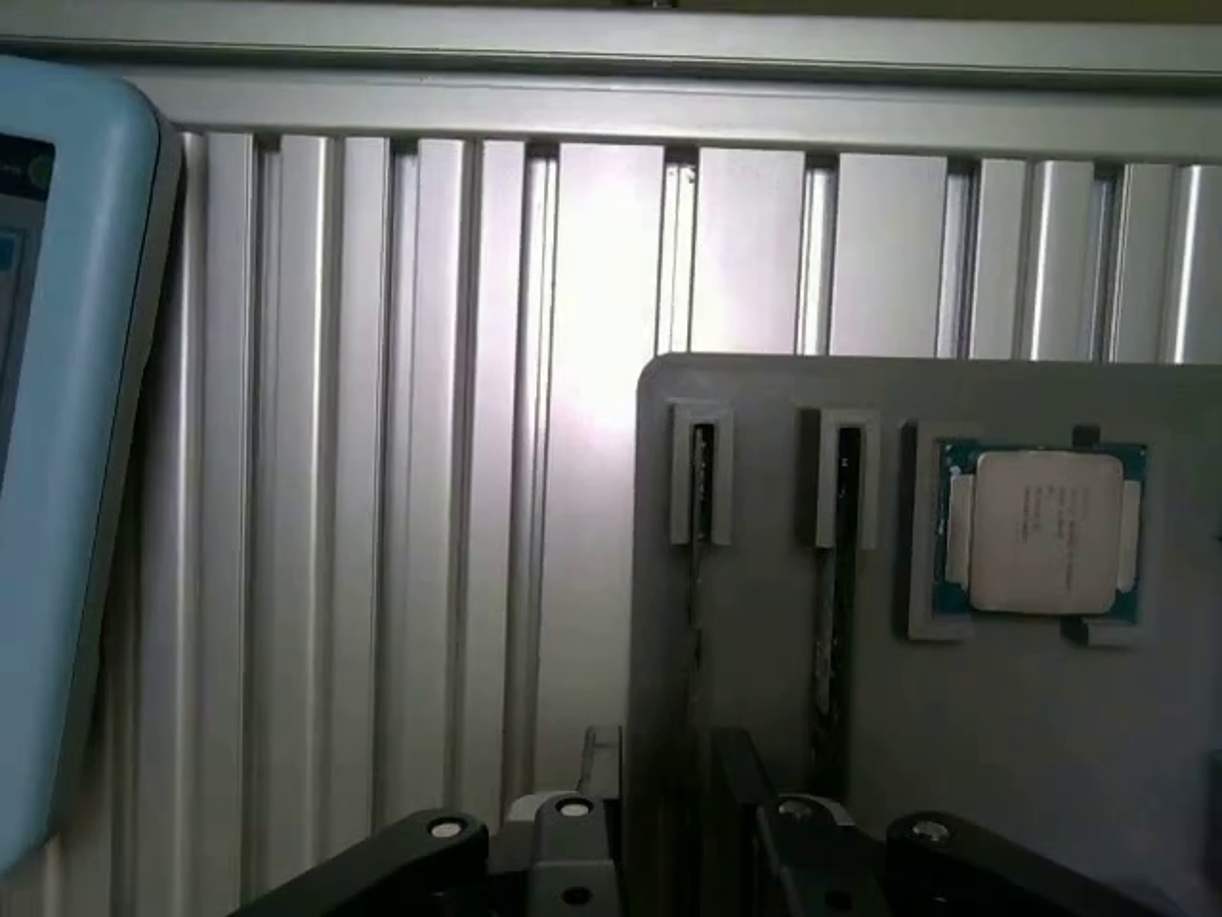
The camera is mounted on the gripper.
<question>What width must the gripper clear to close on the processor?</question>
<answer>Approximately 5.2 centimeters.</answer>
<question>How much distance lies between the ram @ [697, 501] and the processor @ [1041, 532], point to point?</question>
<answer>They're about 9.0 centimeters apart.</answer>
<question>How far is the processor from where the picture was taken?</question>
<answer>The processor sits about 19.3 centimeters away.</answer>
